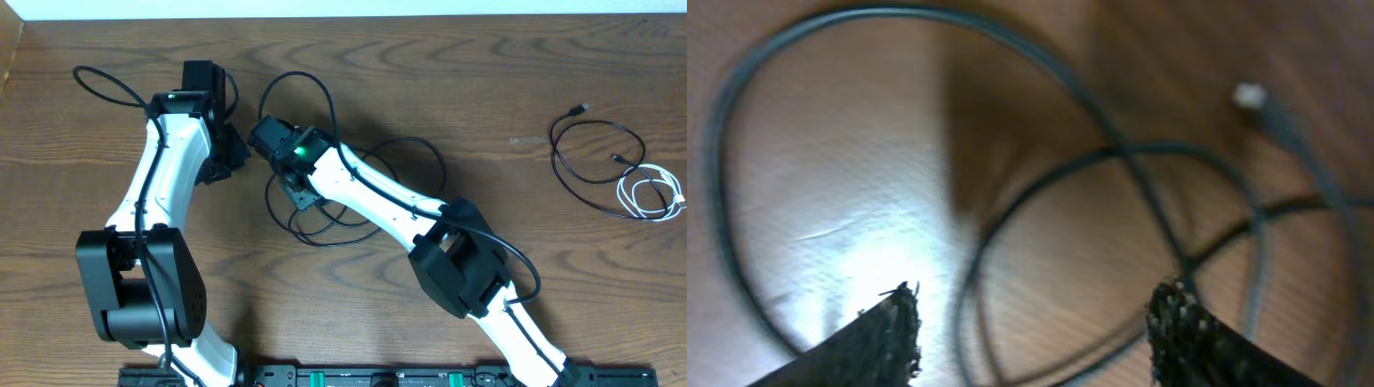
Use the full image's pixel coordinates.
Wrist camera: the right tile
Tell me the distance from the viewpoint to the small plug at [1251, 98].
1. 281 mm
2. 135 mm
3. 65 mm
2. 135 mm
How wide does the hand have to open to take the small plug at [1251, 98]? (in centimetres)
1.1 cm.
